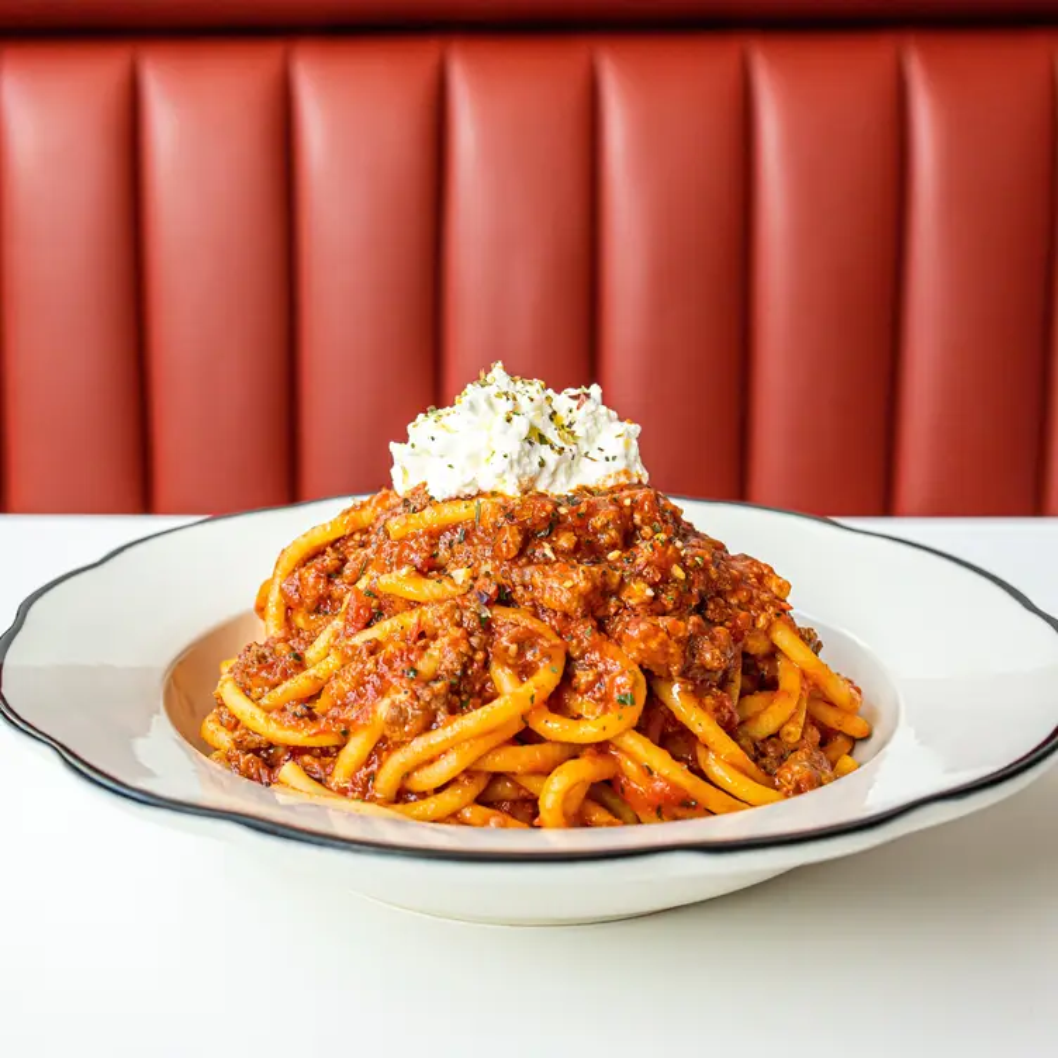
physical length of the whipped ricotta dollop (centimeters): 6
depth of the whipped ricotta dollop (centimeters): 48
